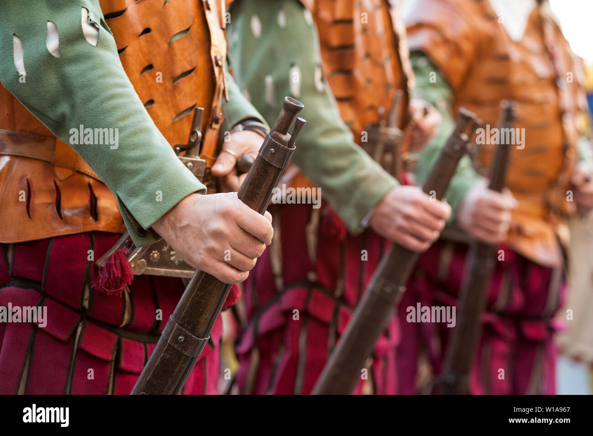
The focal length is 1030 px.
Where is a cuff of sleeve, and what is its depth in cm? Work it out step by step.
Location: (155, 203)
Endpoints: (127, 227), (191, 174)
Size in pixels = √((191 - 127)² + (227 - 174)²) = 83 px
Real size ≈ 8.7 cm
Depth = focal length × real size / size in pixels = 1030 × 8.7 / 83 = 108.0 cm
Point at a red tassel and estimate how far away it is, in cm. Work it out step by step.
Location: (114, 275)
Endpoints: (105, 293), (125, 250)
Size in pixels = √((125 - 105)² + (293 - 250)²) = 47 px
Real size ≈ 5.3 cm
Depth = focal length × real size / size in pixels = 1030 × 5.3 / 47 = 116.1 cm
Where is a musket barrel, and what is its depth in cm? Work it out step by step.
Location: (209, 287)
Endpoints: (154, 394), (299, 102)
Size in pixels = √((299 - 154)² + (394 - 102)²) = 326 px
Real size ≈ 35.8 cm
Depth = focal length × real size / size in pixels = 1030 × 35.8 / 326 = 113.1 cm
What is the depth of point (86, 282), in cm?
117.9
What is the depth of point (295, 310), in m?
1.67
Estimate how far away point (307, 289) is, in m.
1.69
